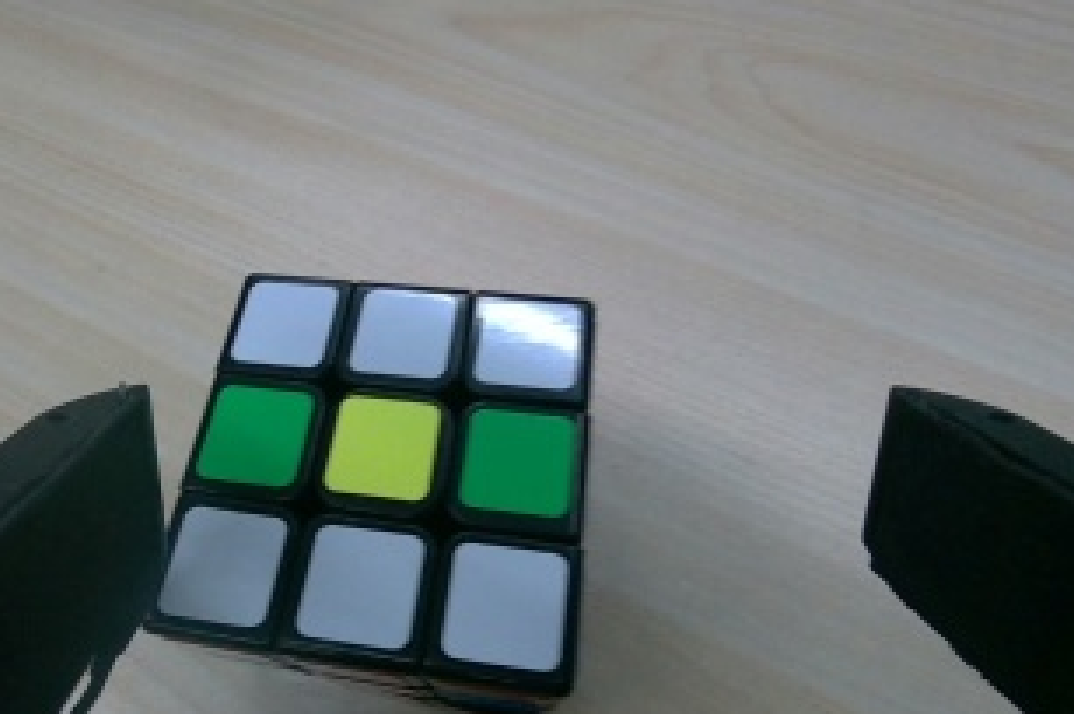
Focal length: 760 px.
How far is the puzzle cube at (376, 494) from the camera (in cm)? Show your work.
Actual span ≈ 5.6 cm
Endpoints: (188, 479), (582, 512)
Span in pixels = √((582 - 188)² + (512 - 479)²) = 395 px
Depth = focal length × actual span / span in pixels = 760 × 5.6 / 395 = 10.8 cm
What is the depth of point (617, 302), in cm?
18.0
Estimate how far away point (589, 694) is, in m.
0.141
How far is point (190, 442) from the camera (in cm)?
17.1
